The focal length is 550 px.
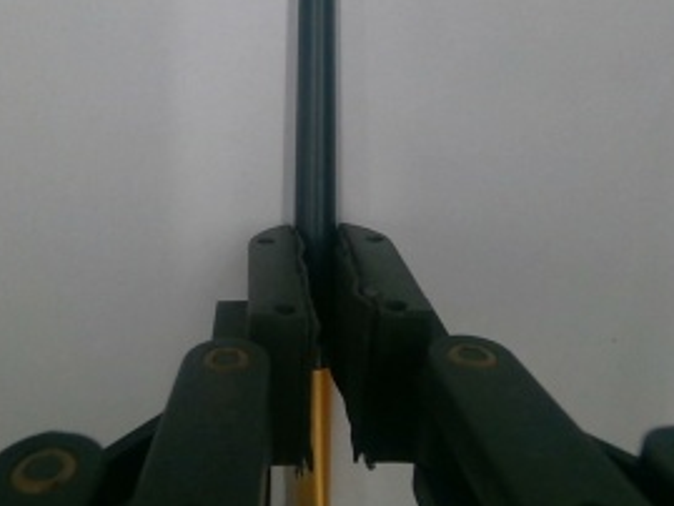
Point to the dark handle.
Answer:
[314,96]

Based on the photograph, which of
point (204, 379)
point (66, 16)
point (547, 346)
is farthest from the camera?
point (547, 346)

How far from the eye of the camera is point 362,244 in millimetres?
89

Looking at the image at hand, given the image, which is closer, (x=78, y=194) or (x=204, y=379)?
(x=204, y=379)

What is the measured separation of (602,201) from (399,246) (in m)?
0.041

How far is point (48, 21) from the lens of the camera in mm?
97

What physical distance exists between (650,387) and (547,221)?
4.2 cm

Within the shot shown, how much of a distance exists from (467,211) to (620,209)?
0.030m

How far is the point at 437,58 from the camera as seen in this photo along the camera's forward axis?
106 mm

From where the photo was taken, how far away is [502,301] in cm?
11.7

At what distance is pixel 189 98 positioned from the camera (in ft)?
0.335

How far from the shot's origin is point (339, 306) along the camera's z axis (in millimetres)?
88

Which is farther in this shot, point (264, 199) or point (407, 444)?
point (264, 199)

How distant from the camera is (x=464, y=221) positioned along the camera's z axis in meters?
0.113

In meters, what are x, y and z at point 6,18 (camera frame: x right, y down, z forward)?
(-0.063, -0.045, 0.096)

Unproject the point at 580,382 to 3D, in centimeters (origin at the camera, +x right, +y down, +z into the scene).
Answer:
(5.0, 2.7, 12.2)

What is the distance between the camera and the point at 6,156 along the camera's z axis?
0.101 meters

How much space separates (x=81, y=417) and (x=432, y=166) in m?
0.090
